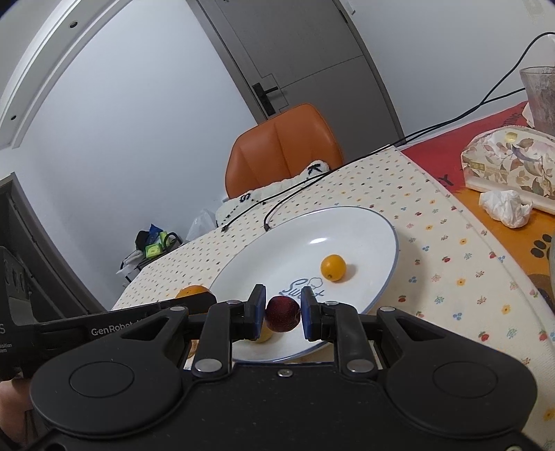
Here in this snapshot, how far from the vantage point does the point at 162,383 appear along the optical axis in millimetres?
46

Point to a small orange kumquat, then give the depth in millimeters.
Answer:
(333, 267), 238 millimeters

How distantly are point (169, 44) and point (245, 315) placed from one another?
76.93 inches

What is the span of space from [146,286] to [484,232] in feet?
2.00

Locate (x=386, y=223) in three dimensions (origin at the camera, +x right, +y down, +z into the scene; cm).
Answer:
(9.2, -0.5, 22.4)

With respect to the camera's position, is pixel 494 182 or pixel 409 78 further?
pixel 409 78

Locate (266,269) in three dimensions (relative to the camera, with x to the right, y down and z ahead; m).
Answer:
(-0.023, 0.049, 0.312)

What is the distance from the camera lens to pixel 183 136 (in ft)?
5.37

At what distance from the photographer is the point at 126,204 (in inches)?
73.79

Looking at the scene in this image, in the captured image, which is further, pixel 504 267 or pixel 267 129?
pixel 267 129

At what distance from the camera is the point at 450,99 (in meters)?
0.81

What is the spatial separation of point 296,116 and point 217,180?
109.7cm

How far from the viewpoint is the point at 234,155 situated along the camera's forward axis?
3.141 ft

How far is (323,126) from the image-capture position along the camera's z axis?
0.74 m

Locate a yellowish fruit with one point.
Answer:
(264, 334)

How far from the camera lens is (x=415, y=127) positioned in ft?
4.34

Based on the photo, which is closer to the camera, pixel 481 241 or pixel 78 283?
pixel 481 241

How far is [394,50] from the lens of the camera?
101.7 centimetres

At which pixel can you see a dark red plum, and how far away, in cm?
(283,313), 12.1 cm

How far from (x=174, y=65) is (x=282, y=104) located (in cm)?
81.6
